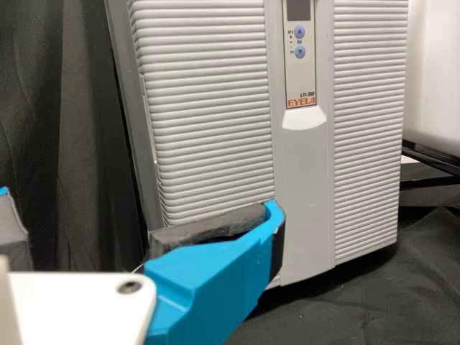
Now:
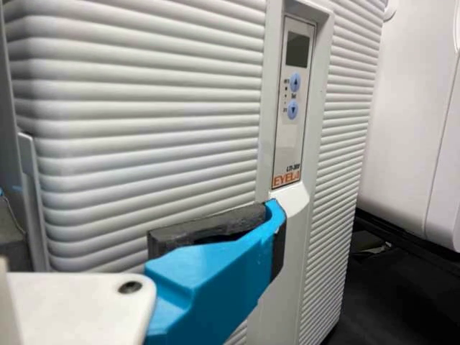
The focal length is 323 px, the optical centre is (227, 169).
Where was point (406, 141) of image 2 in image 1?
[448, 73]
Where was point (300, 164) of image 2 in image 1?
[314, 92]
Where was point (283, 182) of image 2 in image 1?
[298, 104]
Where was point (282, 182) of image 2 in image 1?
[296, 104]
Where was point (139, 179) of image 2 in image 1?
[187, 94]
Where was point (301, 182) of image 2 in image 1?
[318, 107]
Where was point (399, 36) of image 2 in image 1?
out of view
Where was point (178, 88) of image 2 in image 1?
[205, 44]
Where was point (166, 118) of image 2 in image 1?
[200, 61]
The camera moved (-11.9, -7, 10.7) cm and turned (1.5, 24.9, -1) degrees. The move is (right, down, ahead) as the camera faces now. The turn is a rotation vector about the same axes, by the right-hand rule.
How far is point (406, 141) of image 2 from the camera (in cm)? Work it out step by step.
Same point in image 1: (448, 73)
Lens distortion: small
Corrected for the turn = (448, 73) rotated by (-1.5, -24.9, 1) degrees = (281, 99)
Parallax in x = 281 - 406 = -125 px
Pixels from centre = 281 - 227 = 54 px
Depth = (focal length · move right - pixels from centre · move ahead) / parallax = (323 · (-11.9) - 54 · 10.7) / (-125) = (-3843.7 - 577.8) / (-125) = -4421.5 / (-125) = 35.4 cm
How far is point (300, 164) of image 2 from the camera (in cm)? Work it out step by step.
Same point in image 1: (314, 92)
Lens distortion: small
Corrected for the turn = (314, 92) rotated by (-1.5, -24.9, 1) degrees = (172, 103)
Parallax in x = 172 - 300 = -128 px
Pixels from centre = 172 - 227 = -55 px
Depth = (focal length · move right - pixels from centre · move ahead) / parallax = (323 · (-11.9) - (-55) · 10.7) / (-128) = (-3843.7 - (-588.5)) / (-128) = -3255.2 / (-128) = 25.4 cm
